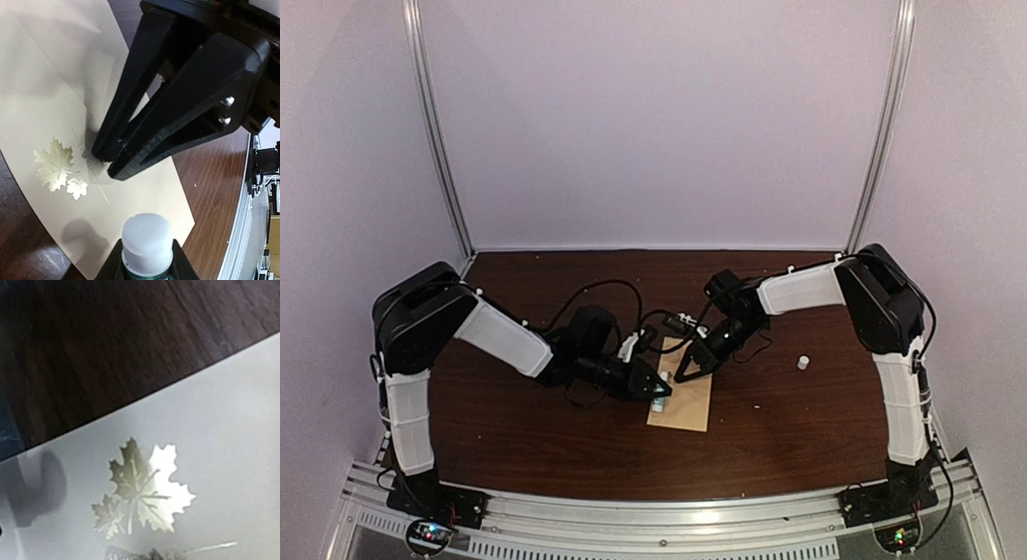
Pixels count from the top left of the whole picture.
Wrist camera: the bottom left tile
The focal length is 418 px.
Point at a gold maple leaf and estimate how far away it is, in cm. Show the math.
Location: (142, 494)
Opposite edges: (136, 440), (146, 526)
Apparent size = √((146 - 136)² + (526 - 440)²) = 87 px
Actual size ≈ 2.1 cm
Depth = focal length × actual size / apparent size = 418 × 2.1 / 87 = 10.1 cm
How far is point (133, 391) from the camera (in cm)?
10.2
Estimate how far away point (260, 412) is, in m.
0.080
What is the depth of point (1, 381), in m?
0.140
